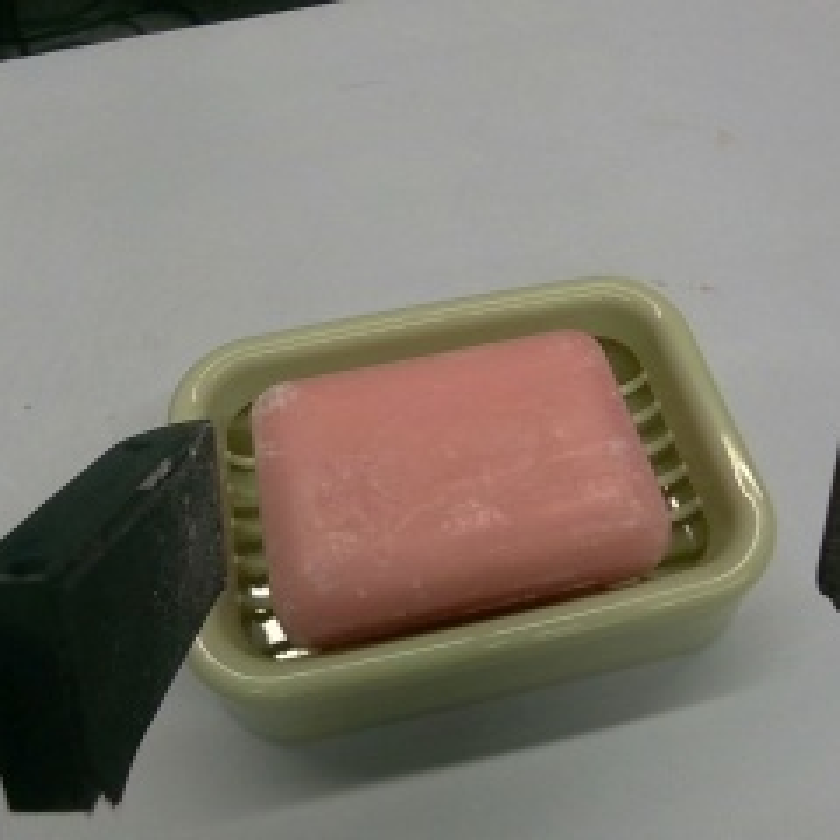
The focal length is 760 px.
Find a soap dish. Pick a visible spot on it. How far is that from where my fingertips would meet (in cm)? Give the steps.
Where the fingertips would meet: pixel (513, 470), depth: about 11.4 cm
Soap dish: pixel (302, 691), depth: about 14.0 cm
Ahead = object depth - fingertip depth = 14.0 - 11.4 = 2.6 cm
Right of the fingertips: about -3.6 cm
Down from the fingertips: about 4.2 cm
Straight-line distance = sqrt(ahead^2 + right^2 + down^2) = sqrt(2.6^2 + (-3.6)^2 + 4.2^2) = 6.1 cm
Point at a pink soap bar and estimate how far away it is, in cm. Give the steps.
Pixel: (460, 498)
Edge pixels: (262, 523), (640, 452)
Size in the image = sqrt((640 - 262)^2 + (523 - 452)^2) = 385 px
Actual size: about 7.3 cm
Depth = focal length * actual size / size in the image = 760 * 7.3 / 385 = 14.4 cm
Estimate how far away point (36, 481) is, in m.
0.197
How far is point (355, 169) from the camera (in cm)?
25.4
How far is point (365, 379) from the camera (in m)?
0.155
